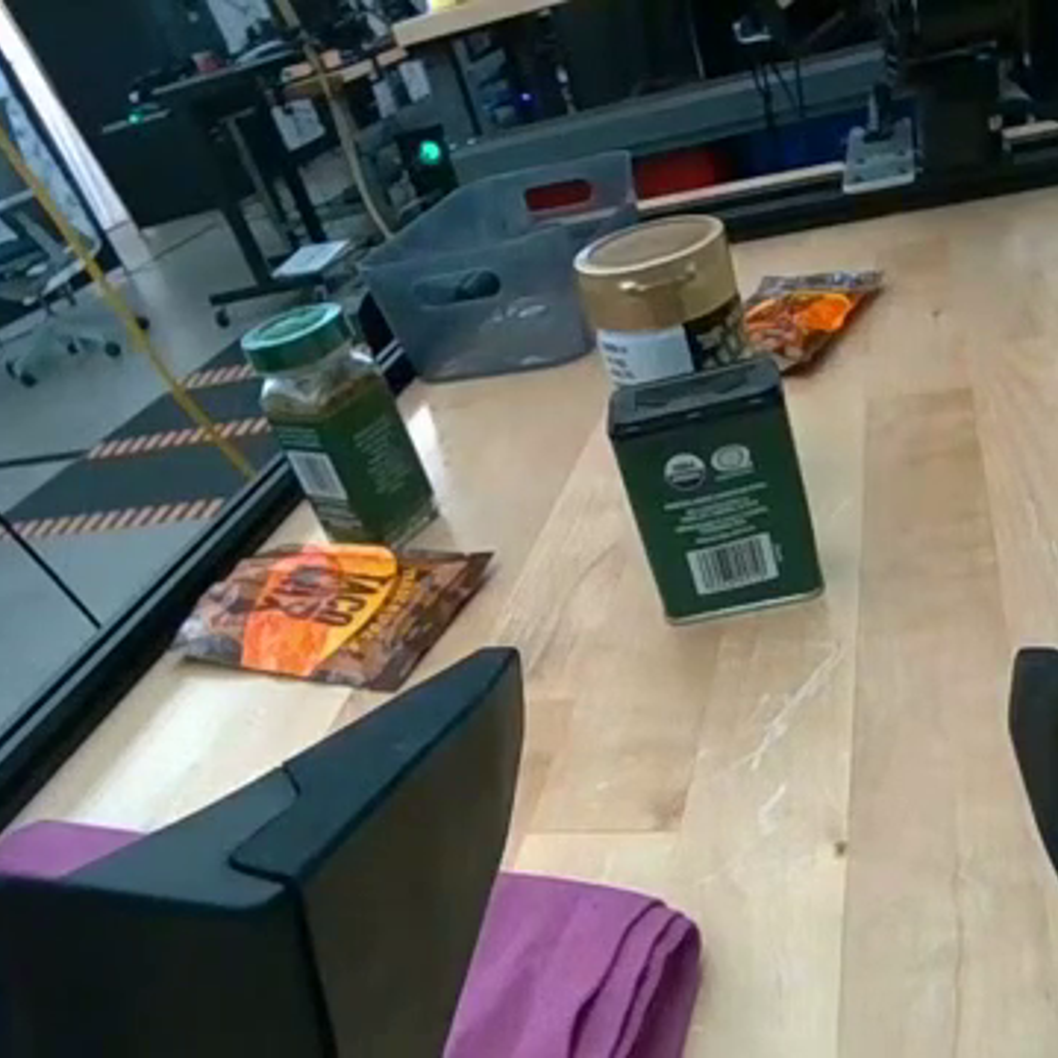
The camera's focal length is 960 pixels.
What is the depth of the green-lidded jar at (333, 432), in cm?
41.3
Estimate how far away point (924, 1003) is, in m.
0.212
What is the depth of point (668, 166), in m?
2.378
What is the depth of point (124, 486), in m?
3.073
